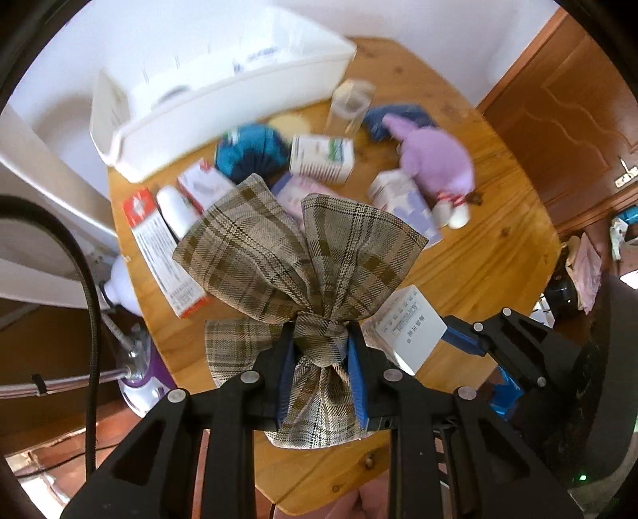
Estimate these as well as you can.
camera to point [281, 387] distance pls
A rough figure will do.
81 mm.
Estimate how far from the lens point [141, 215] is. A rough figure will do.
209 mm.
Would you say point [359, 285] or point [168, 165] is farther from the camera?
Point [168, 165].
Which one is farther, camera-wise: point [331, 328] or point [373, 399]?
Point [331, 328].
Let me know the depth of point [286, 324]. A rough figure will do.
122 mm.
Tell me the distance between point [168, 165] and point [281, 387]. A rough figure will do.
298 mm.
